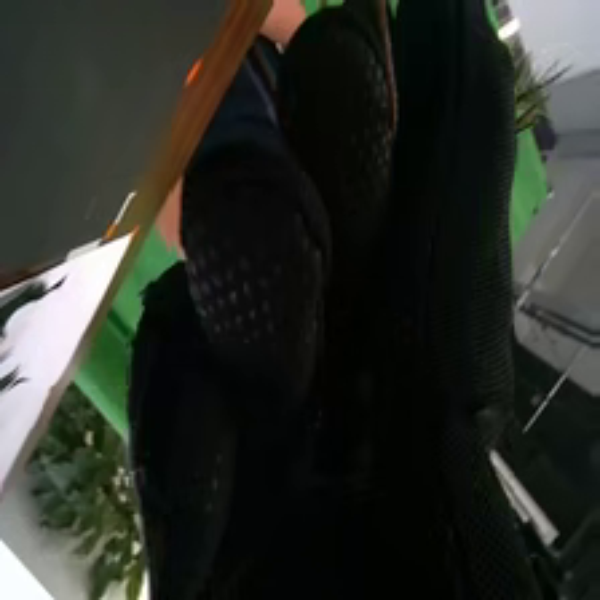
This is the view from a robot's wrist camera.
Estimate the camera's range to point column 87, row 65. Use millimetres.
approximately 155mm
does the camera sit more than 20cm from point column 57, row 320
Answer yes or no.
yes
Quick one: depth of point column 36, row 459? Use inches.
approximately 95.0in
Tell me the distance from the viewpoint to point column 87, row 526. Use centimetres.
approximately 248.8cm
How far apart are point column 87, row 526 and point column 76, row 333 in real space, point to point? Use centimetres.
approximately 284.0cm
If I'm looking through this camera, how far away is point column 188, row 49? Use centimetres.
approximately 24.1cm
